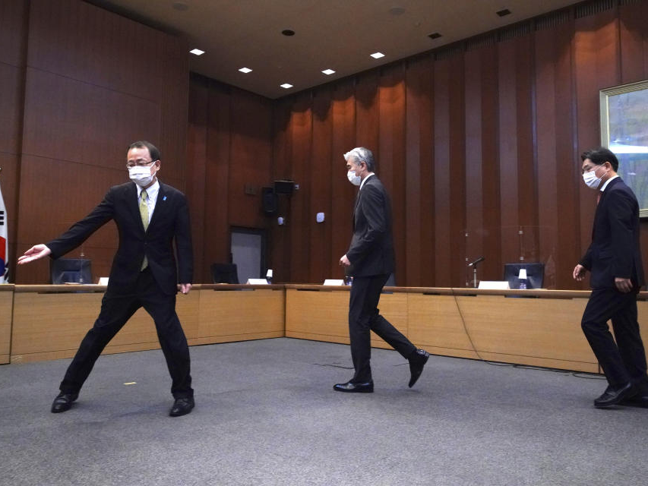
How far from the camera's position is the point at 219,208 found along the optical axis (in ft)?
28.5

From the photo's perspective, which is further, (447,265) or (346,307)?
(447,265)

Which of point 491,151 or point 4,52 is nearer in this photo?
point 4,52

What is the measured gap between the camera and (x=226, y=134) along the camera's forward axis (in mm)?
8810

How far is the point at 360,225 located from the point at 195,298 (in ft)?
9.44

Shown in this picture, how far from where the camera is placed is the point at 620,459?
1777 mm

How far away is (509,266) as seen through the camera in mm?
4976

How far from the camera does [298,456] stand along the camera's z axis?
70.2 inches

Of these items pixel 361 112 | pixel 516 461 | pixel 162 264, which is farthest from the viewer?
pixel 361 112

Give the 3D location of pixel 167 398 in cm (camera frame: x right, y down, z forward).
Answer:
(-85, 85, 275)

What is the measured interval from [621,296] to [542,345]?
147cm

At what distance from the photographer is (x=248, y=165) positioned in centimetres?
913

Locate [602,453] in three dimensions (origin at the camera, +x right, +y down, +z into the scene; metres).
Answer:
(1.04, 0.79, 1.83)

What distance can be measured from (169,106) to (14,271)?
2941 millimetres

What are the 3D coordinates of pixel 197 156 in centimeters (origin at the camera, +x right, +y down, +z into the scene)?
(-212, -144, 839)

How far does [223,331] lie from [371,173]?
3.08m

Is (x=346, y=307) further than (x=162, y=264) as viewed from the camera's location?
Yes

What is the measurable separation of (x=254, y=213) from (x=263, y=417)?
708 centimetres

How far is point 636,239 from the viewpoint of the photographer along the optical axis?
2.67m

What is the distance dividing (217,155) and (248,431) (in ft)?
23.5

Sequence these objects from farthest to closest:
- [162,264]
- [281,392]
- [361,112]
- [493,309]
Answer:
[361,112], [493,309], [281,392], [162,264]

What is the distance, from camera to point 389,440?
6.49 ft

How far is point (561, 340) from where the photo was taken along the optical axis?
387 centimetres
